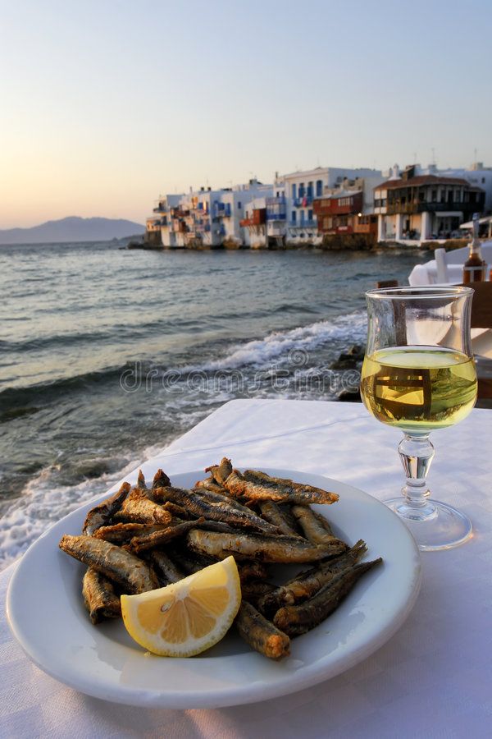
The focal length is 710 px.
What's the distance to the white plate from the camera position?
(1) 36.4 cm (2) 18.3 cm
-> (1) 36.4 cm
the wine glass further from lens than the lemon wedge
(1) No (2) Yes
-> (2) Yes
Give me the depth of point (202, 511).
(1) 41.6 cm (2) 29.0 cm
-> (1) 41.6 cm
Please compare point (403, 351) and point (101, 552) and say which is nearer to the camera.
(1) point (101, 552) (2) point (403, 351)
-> (1) point (101, 552)
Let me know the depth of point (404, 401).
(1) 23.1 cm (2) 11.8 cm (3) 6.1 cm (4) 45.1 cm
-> (4) 45.1 cm
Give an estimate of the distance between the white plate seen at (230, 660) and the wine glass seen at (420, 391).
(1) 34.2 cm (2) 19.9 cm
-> (2) 19.9 cm
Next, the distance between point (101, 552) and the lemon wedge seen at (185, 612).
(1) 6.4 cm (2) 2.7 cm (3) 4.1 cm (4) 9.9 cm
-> (1) 6.4 cm
